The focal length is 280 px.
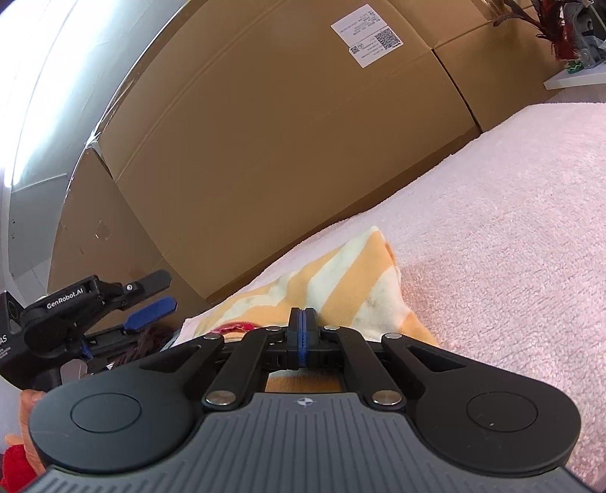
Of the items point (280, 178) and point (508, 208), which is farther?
point (280, 178)

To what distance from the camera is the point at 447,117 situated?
0.36 meters

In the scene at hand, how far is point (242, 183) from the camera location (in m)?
0.48

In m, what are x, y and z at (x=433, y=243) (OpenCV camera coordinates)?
(0.092, -0.006, 0.194)

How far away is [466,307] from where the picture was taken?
0.12 metres

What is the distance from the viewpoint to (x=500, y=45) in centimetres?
28.5

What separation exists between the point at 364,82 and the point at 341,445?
0.44 metres

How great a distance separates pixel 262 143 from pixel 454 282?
0.39 metres

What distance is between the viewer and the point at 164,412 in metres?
0.05

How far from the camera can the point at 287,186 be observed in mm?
466

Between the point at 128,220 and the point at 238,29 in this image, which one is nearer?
the point at 238,29

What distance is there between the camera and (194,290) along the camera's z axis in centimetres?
61.1

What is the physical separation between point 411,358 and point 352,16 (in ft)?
1.51

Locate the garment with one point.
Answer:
[341, 276]

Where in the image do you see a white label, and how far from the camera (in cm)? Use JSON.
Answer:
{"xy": [365, 36], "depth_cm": 33.1}

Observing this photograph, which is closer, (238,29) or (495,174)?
(495,174)

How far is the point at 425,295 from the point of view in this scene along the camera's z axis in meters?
0.15

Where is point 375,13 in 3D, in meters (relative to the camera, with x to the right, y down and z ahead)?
(0.103, -0.363, 0.309)

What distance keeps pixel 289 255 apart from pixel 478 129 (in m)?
0.38
